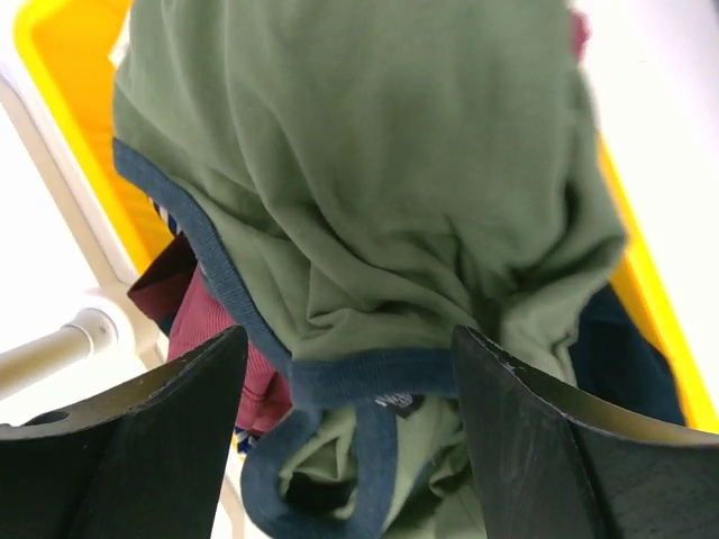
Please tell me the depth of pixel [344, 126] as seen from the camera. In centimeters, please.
About 13 centimetres
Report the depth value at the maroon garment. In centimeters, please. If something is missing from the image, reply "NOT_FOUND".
About 21 centimetres
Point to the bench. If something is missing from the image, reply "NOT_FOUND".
NOT_FOUND
